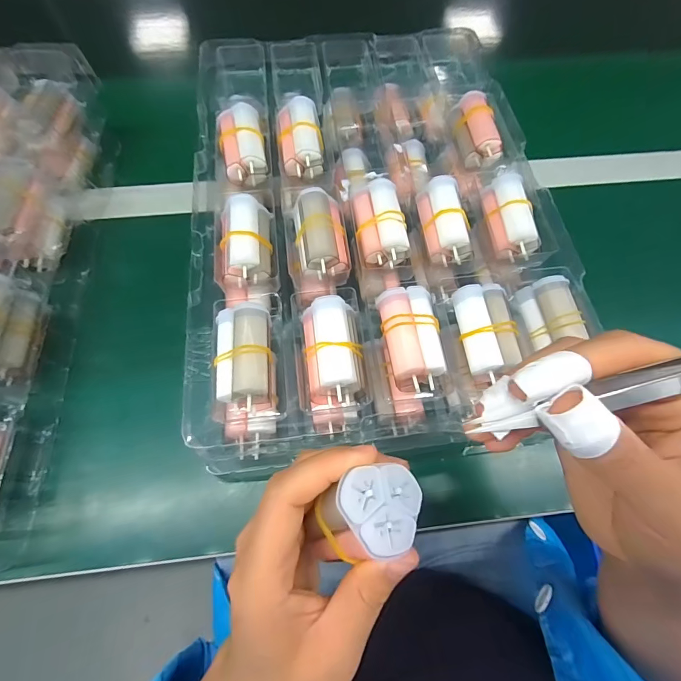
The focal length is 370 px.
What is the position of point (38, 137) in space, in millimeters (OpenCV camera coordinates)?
(-266, -178, 329)

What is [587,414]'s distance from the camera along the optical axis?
4.96 inches

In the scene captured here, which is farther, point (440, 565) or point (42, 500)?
point (440, 565)

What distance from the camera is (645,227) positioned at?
829 millimetres

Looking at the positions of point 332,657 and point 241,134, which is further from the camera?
point 241,134

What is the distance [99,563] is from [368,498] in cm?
21.4

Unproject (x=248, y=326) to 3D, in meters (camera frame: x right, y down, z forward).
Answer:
(-0.058, -0.009, 0.235)

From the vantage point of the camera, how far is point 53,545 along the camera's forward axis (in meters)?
0.256

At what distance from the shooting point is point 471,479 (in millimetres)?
319

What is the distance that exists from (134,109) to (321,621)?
1.311 metres

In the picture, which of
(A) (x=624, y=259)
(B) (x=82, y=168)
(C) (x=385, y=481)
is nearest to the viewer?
(C) (x=385, y=481)

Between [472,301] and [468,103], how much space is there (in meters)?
0.200

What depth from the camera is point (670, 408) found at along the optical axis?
0.139 m

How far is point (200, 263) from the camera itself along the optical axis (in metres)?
0.291

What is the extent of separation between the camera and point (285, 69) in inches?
15.47

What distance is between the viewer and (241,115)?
0.311 m

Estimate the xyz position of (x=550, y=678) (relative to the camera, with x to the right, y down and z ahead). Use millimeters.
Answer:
(110, 177, 196)

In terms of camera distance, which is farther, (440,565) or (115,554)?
(440,565)

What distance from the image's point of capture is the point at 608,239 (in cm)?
91.1

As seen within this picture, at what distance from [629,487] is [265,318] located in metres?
0.200

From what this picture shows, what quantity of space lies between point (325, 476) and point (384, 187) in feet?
0.726

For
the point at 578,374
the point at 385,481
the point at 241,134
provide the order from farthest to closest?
the point at 241,134
the point at 385,481
the point at 578,374

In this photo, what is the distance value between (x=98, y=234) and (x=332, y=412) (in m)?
0.277
